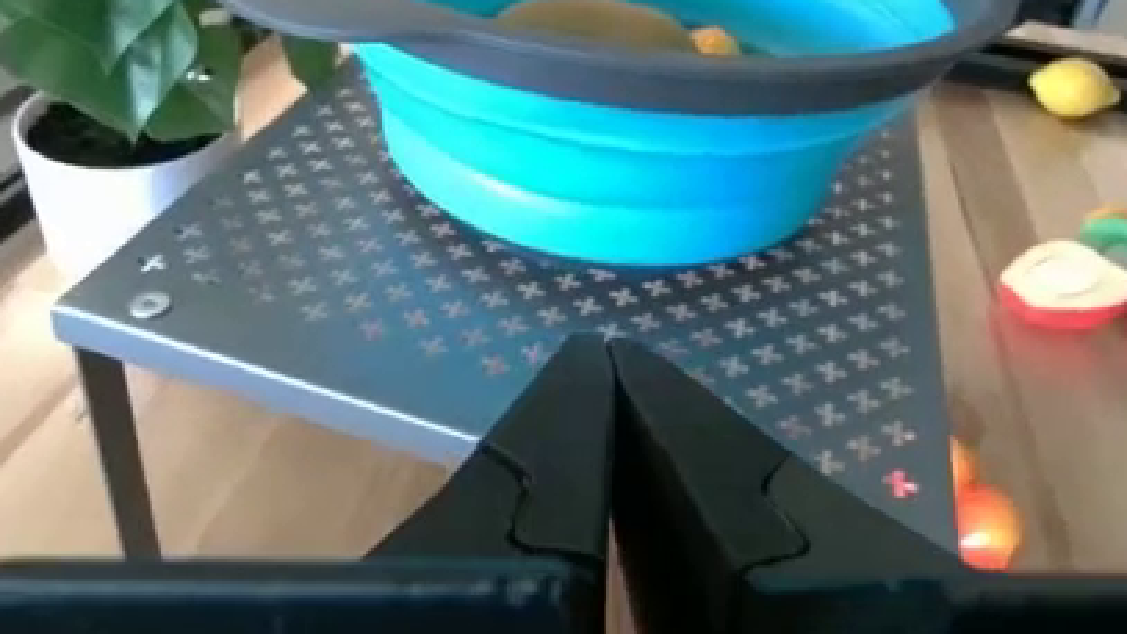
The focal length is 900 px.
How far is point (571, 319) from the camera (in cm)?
22.9
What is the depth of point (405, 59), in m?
0.200
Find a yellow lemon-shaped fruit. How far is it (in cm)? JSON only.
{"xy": [1073, 87], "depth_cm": 67.4}
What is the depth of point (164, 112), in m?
0.299
